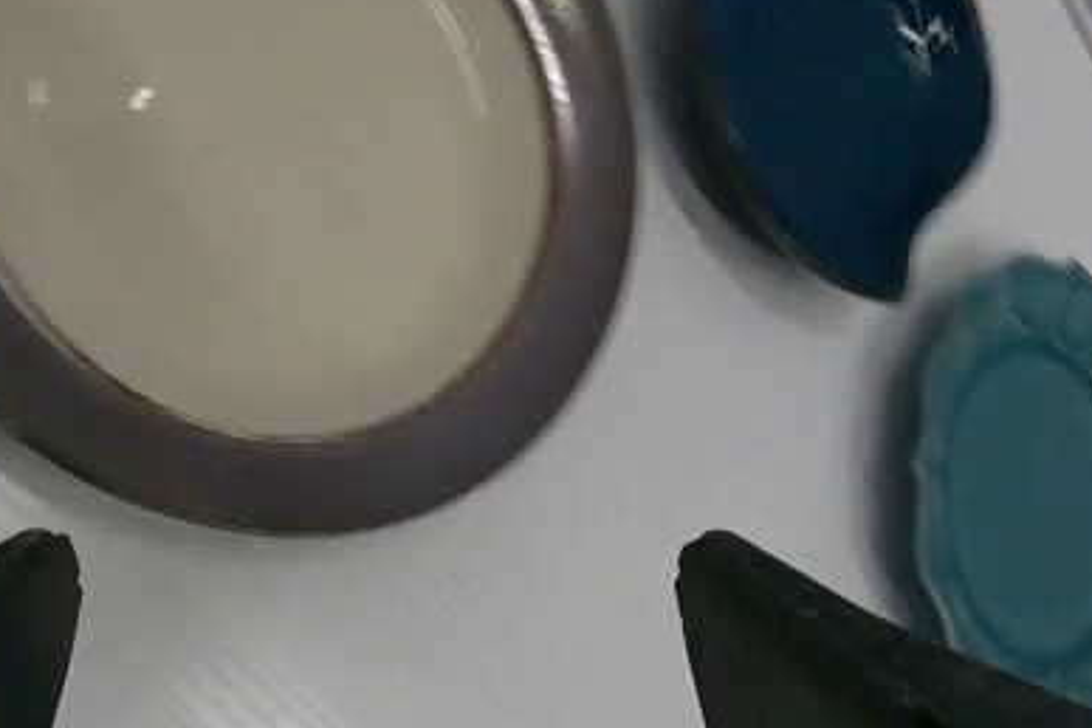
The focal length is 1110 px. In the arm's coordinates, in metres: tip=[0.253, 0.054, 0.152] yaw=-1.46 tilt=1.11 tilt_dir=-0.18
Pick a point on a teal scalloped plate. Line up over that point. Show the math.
Teal scalloped plate: pixel (1053, 464)
Spot straight below the gripper: (108, 569)
Offset right in the image ≈ 0.395 m
Offset up in the image ≈ 0.044 m
Image right, in the arm's axes = (cos(yaw), sin(yaw)) = (cos(-1.46), sin(-1.46)) = (0.111, -0.994)
Image up, in the arm's axes = (-sin(yaw), cos(yaw)) = (0.994, 0.111)
Move = offset right × image right + offset up × image up = 0.395 × (0.111, -0.994) + 0.044 × (0.994, 0.111) = (0.088, -0.388) m
Goal = tip + move = (0.253, 0.054) + (0.088, -0.388) = (0.341, -0.334) m
Distance to move = √(0.088² + (-0.388)²) = 0.398 m
Already lined up (within 0.02 m)? 0.398 ≥ 0.02, so no
